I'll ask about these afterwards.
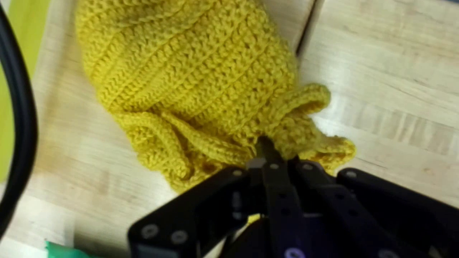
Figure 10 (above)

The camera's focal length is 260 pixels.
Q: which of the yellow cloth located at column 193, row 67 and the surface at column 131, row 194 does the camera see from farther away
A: the surface at column 131, row 194
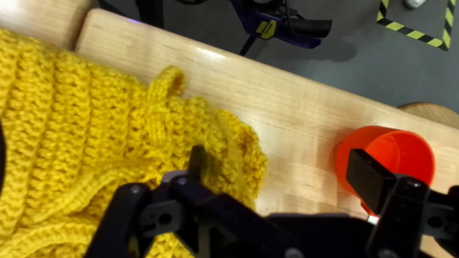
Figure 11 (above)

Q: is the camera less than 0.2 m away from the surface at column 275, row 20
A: no
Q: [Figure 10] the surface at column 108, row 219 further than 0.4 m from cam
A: no
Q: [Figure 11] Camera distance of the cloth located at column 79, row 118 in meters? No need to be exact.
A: around 0.17 m
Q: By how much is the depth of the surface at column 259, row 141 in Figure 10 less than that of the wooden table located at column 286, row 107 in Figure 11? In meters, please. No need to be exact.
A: 0.05 m
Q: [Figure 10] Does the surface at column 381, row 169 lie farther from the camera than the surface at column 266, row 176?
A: yes
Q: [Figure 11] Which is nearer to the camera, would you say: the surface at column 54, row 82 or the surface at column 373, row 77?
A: the surface at column 54, row 82
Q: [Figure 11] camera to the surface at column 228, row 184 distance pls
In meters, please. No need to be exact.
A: around 0.16 m
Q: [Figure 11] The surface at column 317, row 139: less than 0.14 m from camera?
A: no
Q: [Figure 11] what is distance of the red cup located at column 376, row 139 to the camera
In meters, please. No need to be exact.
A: around 0.19 m
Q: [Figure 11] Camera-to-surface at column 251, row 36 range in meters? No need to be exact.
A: around 0.46 m
